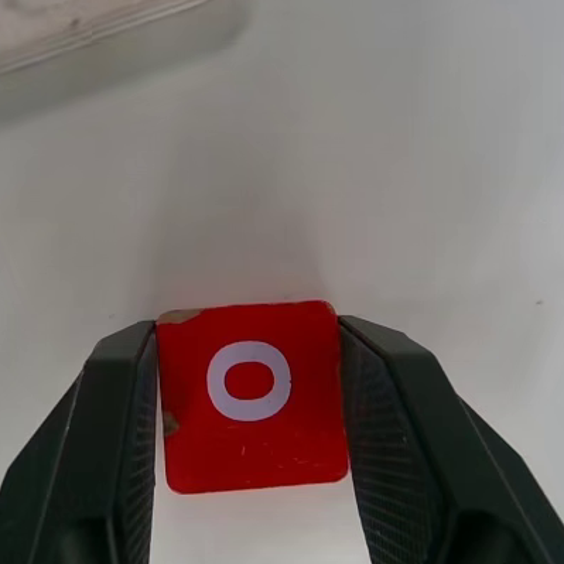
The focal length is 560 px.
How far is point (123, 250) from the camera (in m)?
0.11
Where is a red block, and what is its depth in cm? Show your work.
Location: (248, 372)
Opposite edges: (245, 305), (258, 486)
Size in the image = sqrt((258 - 245)^2 + (486 - 305)^2) = 181 px
Real size: about 3.2 cm
Depth = focal length * real size / size in the image = 560 * 3.2 / 181 = 9.9 cm
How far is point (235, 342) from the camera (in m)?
0.10
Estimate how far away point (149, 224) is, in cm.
10.6
